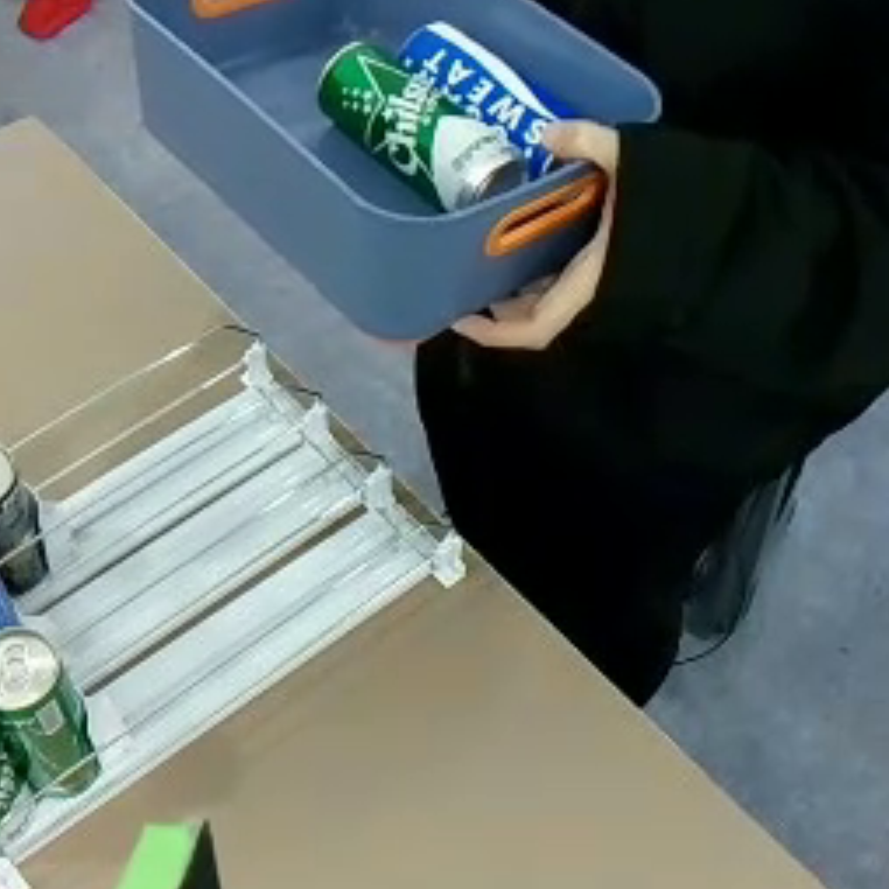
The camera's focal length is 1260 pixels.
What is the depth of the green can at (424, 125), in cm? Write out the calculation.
Real size ~ 5.1 cm
Edges: (393, 169), (446, 95)
Apparent size = sqrt((446 - 393)**2 + (169 - 95)**2) = 91 px
Distance = focal length * real size / apparent size = 1260 * 5.1 / 91 = 70.6 cm
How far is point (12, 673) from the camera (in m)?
0.65
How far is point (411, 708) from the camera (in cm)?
81.1
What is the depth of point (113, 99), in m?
2.45
